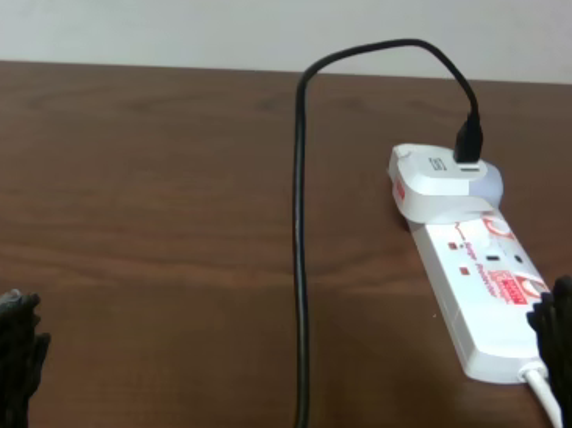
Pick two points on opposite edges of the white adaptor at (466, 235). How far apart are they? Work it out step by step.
Real size ≈ 15.7 cm
Endpoints: (430, 146), (526, 380)
Size in the image = √((526 - 430)² + (380 - 146)²) = 253 px
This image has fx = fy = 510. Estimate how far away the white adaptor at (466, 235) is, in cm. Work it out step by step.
Depth = focal length × real size / size in the image = 510 × 15.7 / 253 = 31.6 cm
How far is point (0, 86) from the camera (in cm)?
54.4
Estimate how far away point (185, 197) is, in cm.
39.4
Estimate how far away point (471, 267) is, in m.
0.309
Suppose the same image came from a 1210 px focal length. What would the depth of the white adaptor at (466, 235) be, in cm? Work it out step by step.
Depth = focal length × real size / size in the image = 1210 × 15.7 / 253 = 75.1 cm
